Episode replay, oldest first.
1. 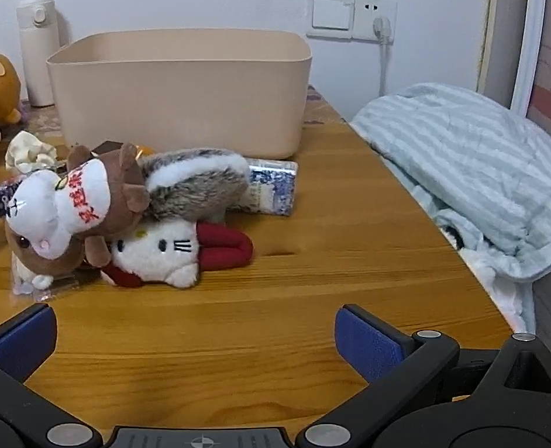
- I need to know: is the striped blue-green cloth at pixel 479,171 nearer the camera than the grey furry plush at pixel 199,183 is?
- No.
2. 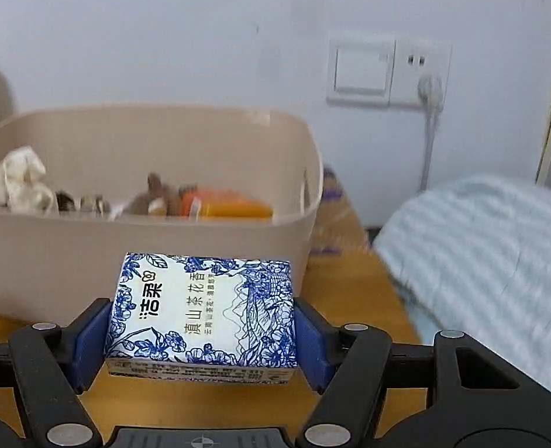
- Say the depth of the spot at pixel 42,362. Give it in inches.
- 2.9 in.
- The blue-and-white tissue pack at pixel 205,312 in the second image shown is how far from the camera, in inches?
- 5.0 in.
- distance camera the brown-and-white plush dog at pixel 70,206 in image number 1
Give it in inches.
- 10.3 in.
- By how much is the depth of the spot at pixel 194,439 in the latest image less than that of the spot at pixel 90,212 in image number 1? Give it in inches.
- 8.1 in.
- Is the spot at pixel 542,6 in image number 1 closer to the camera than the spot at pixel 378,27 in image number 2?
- No.
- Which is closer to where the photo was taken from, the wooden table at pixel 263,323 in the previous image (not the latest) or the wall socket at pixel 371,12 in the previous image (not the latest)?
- The wooden table.
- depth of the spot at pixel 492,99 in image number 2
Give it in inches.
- 22.5 in.
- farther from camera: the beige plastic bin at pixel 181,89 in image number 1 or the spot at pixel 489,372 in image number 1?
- The beige plastic bin at pixel 181,89 in image number 1.
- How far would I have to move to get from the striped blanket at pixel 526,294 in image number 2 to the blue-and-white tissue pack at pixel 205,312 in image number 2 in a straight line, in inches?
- 13.4 in.
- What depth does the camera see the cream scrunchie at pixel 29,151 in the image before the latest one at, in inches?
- 16.6 in.
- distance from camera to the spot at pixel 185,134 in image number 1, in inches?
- 17.8 in.
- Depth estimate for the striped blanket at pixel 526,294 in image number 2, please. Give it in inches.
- 13.8 in.
